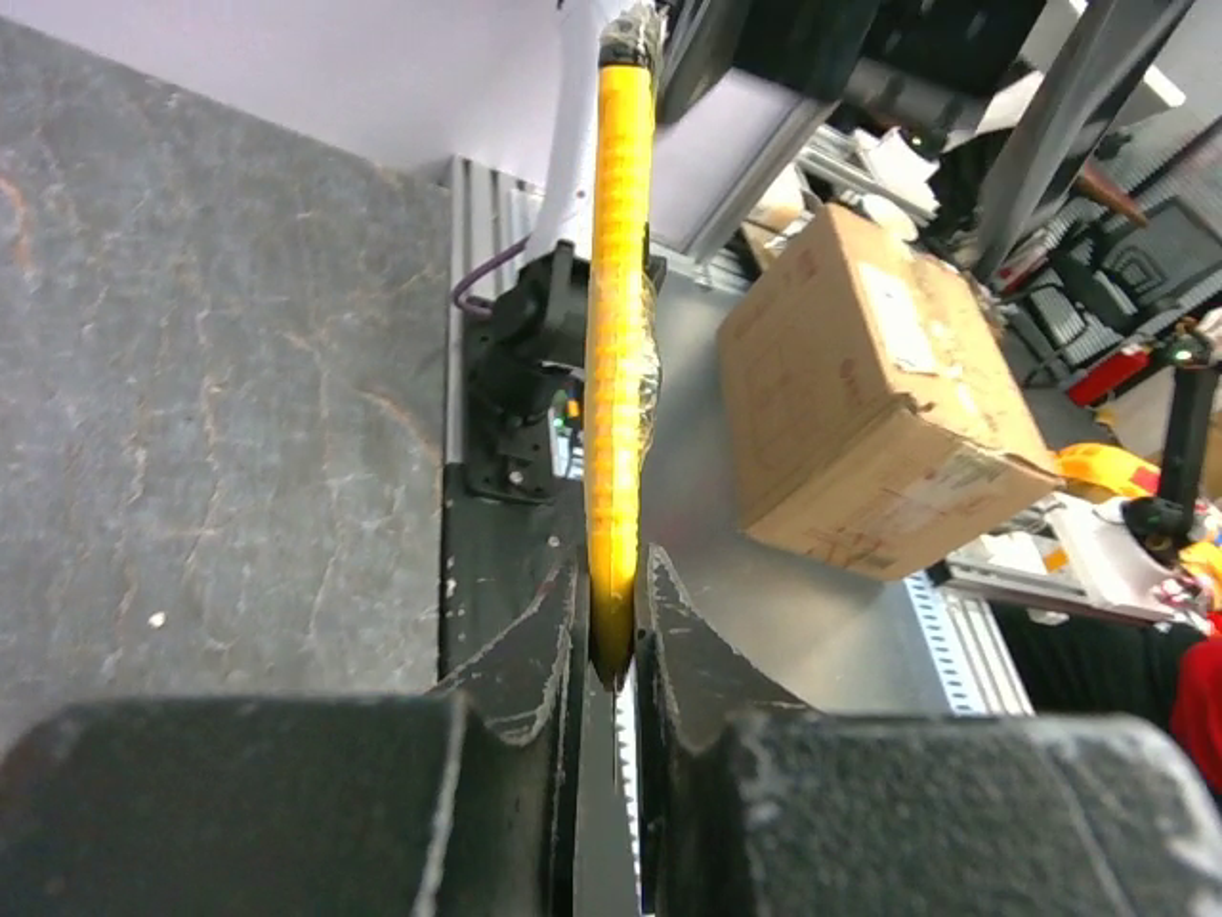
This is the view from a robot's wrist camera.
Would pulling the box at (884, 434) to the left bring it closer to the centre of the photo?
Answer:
Yes.
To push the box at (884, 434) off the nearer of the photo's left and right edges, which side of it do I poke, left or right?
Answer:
Left.
